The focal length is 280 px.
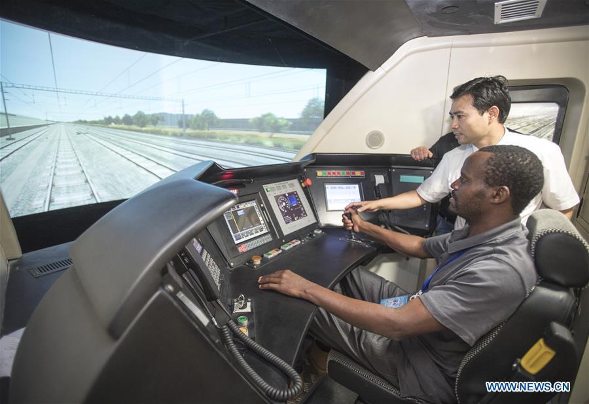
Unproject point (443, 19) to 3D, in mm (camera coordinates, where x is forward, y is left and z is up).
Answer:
(1950, -1025, 1253)

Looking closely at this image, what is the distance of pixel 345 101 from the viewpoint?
8.28ft

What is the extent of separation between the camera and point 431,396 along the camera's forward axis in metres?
1.03

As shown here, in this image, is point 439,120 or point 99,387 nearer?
point 99,387

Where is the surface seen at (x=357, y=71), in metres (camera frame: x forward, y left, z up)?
(2.64, -0.59, 1.22)

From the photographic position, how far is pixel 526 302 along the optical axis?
86cm

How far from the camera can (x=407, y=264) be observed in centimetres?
241

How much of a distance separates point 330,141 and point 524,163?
173 cm

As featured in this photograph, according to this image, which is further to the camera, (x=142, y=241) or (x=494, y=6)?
(x=494, y=6)

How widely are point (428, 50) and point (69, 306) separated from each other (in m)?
2.73

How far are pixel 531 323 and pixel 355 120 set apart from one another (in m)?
2.02

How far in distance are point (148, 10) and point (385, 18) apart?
167cm

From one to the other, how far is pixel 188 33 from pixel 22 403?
2.59 meters

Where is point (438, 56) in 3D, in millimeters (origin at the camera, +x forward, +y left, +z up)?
(2283, -1158, 1171)

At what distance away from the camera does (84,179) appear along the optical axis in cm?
201

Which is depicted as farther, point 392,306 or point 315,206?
point 315,206

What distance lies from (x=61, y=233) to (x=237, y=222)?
4.41ft

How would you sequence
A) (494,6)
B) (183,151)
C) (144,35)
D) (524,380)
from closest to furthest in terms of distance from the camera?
(524,380), (494,6), (144,35), (183,151)

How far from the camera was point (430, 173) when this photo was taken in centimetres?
221

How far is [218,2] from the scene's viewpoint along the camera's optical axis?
2.06 metres

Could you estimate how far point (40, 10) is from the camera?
1.58m

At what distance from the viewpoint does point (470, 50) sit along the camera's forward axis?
7.25ft

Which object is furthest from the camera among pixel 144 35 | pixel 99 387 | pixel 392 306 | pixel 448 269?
pixel 144 35
